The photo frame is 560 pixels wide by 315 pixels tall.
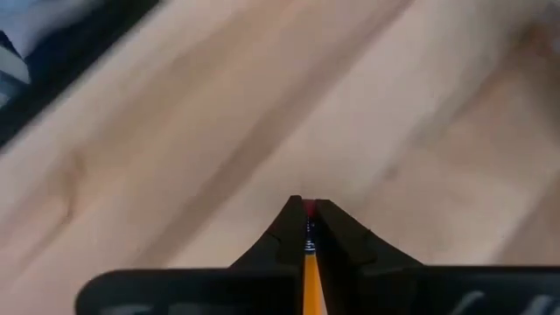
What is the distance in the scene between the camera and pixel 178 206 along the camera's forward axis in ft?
0.355

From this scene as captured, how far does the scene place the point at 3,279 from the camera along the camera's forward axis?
107 millimetres

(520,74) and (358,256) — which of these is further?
(520,74)

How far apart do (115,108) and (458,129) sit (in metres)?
0.136

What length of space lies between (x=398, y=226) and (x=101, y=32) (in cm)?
14.6

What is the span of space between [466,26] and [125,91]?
0.142 metres

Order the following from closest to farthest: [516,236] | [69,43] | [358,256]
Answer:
[358,256] < [516,236] < [69,43]

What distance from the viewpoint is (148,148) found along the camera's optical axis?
11.3 centimetres

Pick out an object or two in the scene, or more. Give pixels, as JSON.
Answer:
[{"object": "yellow pencil", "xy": [308, 271]}]

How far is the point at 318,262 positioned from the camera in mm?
90

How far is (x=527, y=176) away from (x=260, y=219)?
98mm

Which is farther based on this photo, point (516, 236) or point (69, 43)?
point (69, 43)

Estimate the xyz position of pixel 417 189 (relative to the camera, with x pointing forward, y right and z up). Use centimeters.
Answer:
(10.3, 4.8, -1.1)

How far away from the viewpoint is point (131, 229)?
108mm

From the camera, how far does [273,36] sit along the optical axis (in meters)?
0.118

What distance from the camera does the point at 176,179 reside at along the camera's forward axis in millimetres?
110

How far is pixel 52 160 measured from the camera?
0.376 ft

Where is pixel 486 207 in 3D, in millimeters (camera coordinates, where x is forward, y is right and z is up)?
(101, 72, -17)
